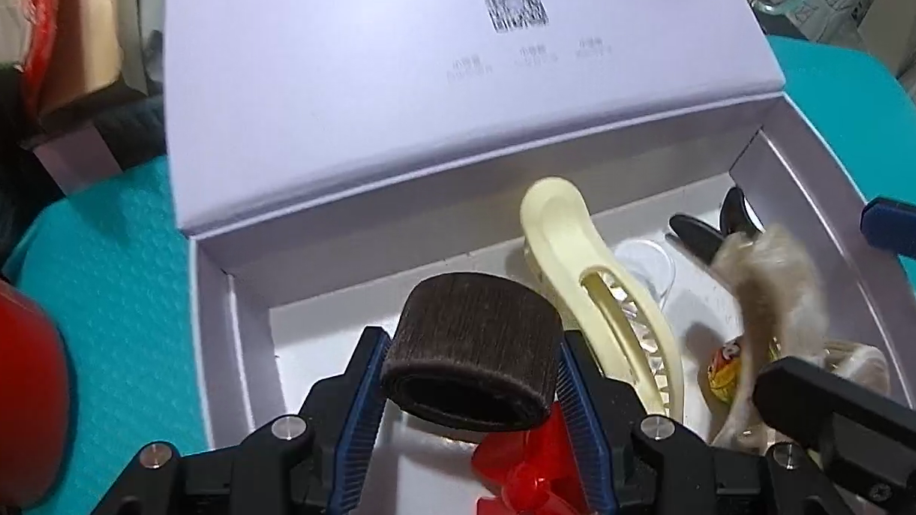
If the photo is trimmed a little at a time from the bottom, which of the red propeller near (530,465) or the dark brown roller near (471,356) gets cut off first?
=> the red propeller
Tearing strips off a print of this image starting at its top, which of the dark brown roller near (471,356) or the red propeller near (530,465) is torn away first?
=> the dark brown roller
